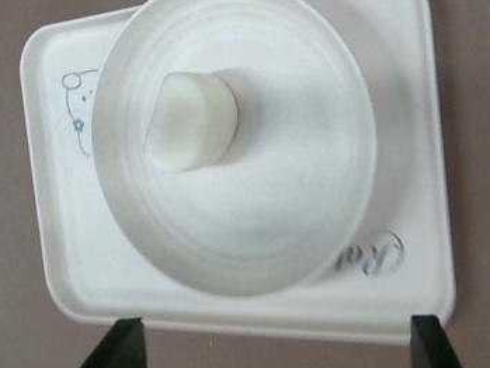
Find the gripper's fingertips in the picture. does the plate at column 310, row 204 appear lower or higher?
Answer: Higher.
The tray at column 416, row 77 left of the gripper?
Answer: No.
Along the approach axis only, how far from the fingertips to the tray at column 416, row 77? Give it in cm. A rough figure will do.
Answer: 15 centimeters.
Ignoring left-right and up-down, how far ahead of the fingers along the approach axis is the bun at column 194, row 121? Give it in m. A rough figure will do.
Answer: 0.16 meters.
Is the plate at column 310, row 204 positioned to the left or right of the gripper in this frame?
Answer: Right.
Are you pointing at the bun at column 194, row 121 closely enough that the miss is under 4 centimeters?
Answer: No.
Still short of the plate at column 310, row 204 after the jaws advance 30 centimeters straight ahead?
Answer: No.
